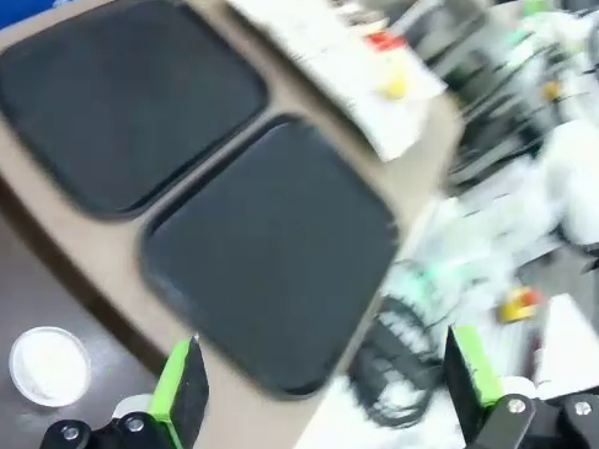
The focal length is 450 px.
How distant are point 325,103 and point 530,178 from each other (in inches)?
17.86

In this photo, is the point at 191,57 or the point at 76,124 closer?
the point at 76,124

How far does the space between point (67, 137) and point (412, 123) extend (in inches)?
22.06

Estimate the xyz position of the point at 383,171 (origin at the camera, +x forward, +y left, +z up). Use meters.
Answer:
(0.705, -0.134, 0.084)

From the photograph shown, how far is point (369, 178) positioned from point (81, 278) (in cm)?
44.5

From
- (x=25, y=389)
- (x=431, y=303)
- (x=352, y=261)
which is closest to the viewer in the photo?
(x=25, y=389)

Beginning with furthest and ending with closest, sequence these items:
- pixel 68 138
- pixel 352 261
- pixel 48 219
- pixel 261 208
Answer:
1. pixel 352 261
2. pixel 261 208
3. pixel 68 138
4. pixel 48 219

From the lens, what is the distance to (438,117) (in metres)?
0.90

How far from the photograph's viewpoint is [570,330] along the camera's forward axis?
1.10 m

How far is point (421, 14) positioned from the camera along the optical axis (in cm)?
222.6

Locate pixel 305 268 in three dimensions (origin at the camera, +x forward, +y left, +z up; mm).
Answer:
(542, -7, -54)

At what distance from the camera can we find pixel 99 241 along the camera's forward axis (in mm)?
414

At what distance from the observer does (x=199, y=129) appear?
0.54m

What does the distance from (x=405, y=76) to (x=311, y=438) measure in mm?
645

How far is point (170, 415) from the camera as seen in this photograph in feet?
0.33

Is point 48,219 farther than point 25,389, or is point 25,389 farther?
point 48,219

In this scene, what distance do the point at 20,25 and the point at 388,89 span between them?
0.60 m

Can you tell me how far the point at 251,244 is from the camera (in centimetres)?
51.4

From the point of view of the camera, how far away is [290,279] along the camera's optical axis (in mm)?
524

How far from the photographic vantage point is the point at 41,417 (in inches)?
12.27

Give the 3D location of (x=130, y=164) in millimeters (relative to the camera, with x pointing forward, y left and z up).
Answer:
(465, 186, 65)

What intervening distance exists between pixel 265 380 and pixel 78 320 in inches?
7.86

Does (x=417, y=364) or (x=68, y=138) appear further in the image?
(x=417, y=364)
